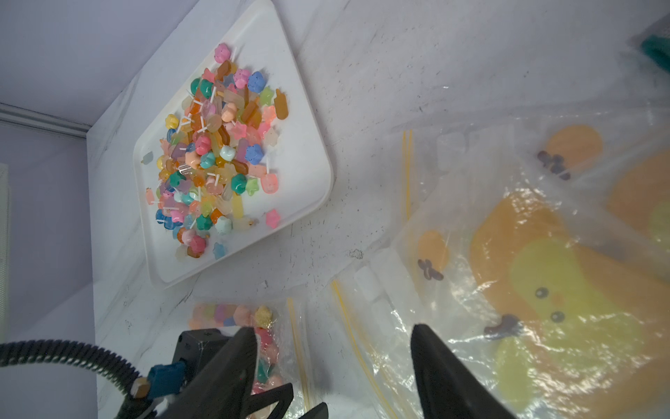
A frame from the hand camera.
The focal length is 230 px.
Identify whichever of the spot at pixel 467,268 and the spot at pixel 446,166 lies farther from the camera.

the spot at pixel 446,166

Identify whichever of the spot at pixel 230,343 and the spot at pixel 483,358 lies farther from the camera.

the spot at pixel 483,358

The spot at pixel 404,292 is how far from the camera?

19.7 cm

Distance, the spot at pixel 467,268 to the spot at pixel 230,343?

14.8 cm

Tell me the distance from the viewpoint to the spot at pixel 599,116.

15.4 cm

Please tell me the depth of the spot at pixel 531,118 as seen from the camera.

17.1 cm

